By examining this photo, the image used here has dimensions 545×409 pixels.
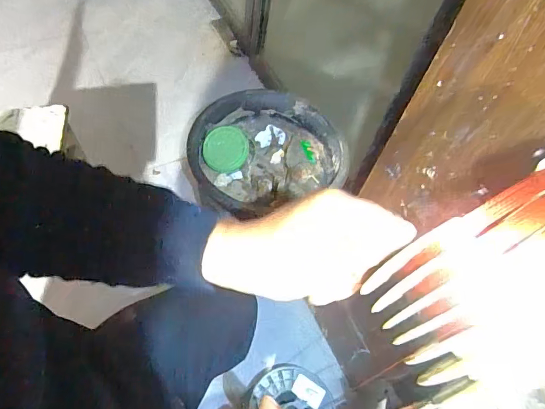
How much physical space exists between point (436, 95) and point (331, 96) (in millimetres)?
1281

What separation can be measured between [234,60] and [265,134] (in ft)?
2.880

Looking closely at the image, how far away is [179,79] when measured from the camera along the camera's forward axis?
1.582 metres

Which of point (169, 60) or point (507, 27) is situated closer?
point (507, 27)

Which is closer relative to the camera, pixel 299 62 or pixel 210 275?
pixel 210 275

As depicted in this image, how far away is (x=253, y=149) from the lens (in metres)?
0.933

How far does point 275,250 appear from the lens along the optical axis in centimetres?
28.7

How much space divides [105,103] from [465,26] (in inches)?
55.42

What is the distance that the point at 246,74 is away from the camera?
1.635 metres

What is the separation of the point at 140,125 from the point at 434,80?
1.294m

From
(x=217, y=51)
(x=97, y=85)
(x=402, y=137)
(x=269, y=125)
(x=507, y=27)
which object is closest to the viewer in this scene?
(x=507, y=27)

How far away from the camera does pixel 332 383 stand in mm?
1055

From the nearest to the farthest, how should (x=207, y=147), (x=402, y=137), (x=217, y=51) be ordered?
(x=402, y=137) → (x=207, y=147) → (x=217, y=51)

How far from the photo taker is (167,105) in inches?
61.02

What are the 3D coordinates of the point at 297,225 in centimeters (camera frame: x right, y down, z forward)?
(1.7, 1.5, 28.3)

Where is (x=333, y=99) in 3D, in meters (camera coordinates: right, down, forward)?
(0.259, -0.448, 1.745)

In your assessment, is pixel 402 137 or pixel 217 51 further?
pixel 217 51

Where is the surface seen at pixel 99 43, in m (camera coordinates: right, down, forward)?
(-0.692, -0.642, 1.570)

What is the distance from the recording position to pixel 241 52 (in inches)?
67.76

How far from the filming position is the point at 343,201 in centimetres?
27.4

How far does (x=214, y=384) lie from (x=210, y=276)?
0.811 m

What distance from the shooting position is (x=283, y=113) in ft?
3.165

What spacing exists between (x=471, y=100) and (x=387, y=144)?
0.153 metres
